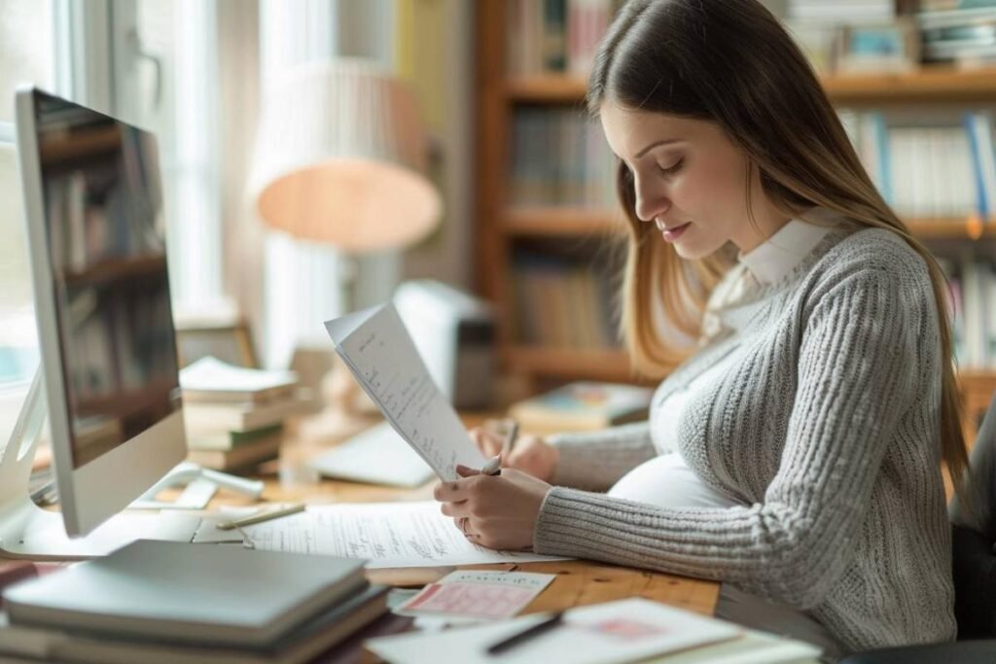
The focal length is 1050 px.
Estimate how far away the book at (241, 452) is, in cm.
143.9
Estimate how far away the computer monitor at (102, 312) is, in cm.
89.0
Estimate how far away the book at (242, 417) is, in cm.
143.5
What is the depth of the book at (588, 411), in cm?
193.8
